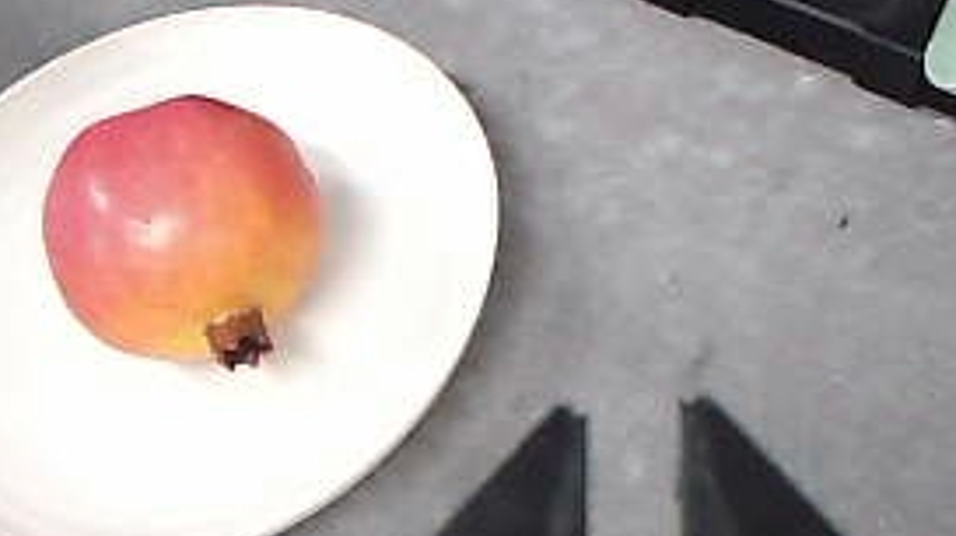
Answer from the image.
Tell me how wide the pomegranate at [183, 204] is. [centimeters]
8.0
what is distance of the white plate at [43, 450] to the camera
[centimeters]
47.4
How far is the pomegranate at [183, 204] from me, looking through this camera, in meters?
0.457
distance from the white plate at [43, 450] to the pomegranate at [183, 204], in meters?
0.089
